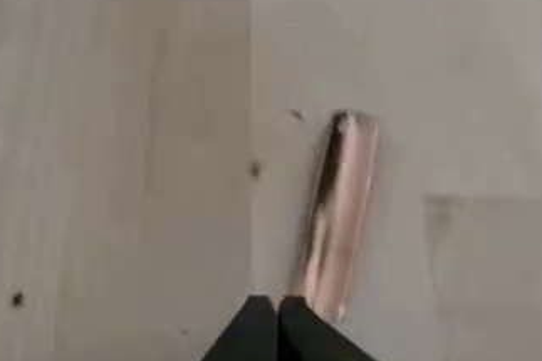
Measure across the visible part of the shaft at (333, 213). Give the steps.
Actual span: about 1.5 cm
Edge pixels: (309, 208), (364, 221)
Span in pixels = sqrt((364 - 309)^2 + (221 - 208)^2) = 57 px
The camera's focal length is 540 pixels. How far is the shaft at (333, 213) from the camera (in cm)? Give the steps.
Distance = focal length * actual span / span in pixels = 540 * 1.5 / 57 = 14.2 cm
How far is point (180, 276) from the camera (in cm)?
13.4
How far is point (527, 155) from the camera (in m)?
0.150
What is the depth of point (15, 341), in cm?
12.6
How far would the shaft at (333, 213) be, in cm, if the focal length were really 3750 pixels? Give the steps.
Distance = focal length * actual span / span in pixels = 3750 * 1.5 / 57 = 98.7 cm
